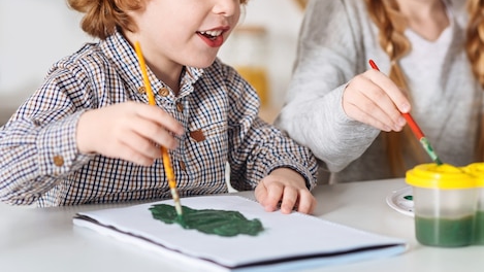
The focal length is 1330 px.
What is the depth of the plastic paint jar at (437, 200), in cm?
122.1
